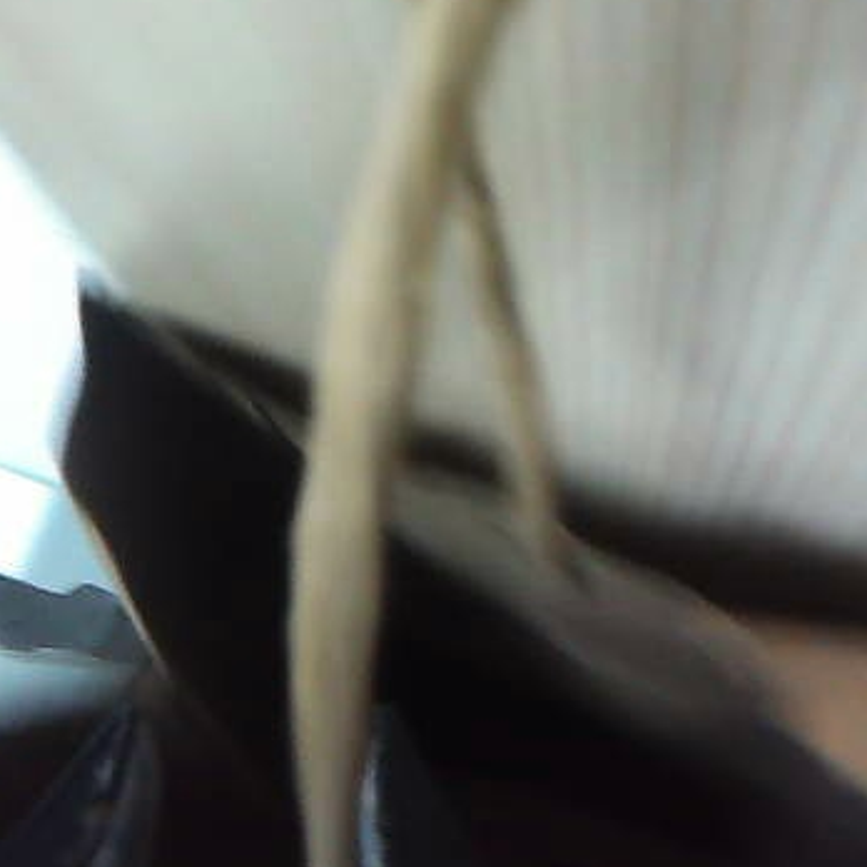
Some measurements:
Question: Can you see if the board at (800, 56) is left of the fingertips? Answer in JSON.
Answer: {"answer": false}

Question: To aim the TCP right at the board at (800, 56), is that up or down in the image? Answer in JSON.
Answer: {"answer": "up"}

